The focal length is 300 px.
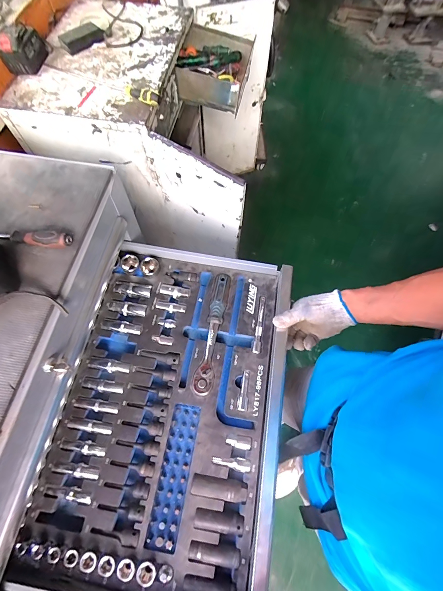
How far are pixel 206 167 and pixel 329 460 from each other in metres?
0.635

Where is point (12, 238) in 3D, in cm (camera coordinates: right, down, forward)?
(-32.3, -8.8, 45.6)

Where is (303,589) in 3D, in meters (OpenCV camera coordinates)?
(0.282, 1.008, 1.015)

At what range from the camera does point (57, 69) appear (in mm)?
811

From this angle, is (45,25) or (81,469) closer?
(81,469)

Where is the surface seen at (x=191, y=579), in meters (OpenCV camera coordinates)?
(-0.044, 0.424, 0.442)

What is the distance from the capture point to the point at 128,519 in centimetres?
47.5

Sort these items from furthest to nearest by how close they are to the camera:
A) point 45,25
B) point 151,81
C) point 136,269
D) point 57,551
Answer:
1. point 45,25
2. point 151,81
3. point 136,269
4. point 57,551

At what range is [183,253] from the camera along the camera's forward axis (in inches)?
25.02

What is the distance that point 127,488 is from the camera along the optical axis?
494mm

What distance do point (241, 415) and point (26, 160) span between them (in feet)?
1.975

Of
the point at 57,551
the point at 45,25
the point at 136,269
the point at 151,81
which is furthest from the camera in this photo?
the point at 45,25

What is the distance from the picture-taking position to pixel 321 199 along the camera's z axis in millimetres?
1983

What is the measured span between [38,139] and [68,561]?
96.2 cm

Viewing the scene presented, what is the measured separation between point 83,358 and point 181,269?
266 mm

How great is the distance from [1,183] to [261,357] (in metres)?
0.559

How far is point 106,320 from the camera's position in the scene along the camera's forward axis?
0.602 meters

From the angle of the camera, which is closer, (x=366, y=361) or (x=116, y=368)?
(x=366, y=361)

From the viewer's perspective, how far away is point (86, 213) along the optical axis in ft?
1.609

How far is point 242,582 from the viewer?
444 mm

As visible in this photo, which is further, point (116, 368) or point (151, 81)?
point (151, 81)

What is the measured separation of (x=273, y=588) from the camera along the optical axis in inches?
39.46

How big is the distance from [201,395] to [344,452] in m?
0.270
